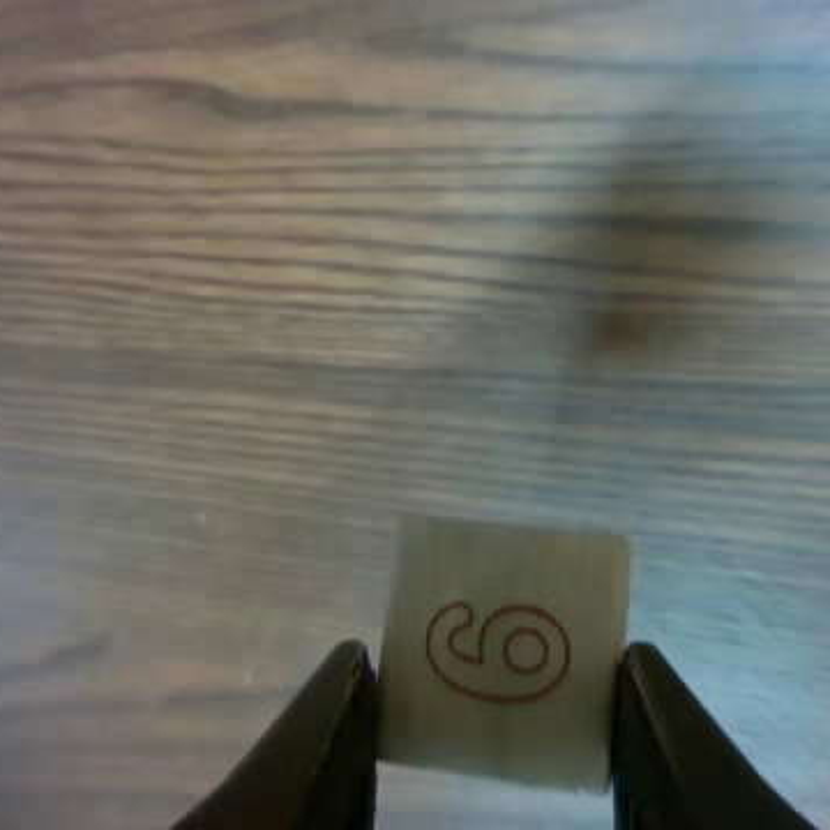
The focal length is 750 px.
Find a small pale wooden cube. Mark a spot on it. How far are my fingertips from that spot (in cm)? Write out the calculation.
Where the fingertips would meet: at (492, 687), depth ≈ 9.5 cm
Small pale wooden cube: at (508, 602), depth ≈ 9.2 cm
Forward = object depth - fingertip depth = 9.2 - 9.5 = -0.3 cm
Right of the fingertips ≈ 0.2 cm
Down from the fingertips ≈ -1.1 cm
Total distance = sqrt(forward^2 + right^2 + down^2) = sqrt((-0.3)^2 + 0.2^2 + (-1.1)^2) = 1.2 cm
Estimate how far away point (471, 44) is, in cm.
15.7
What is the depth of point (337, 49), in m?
0.165
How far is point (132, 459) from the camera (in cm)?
20.8
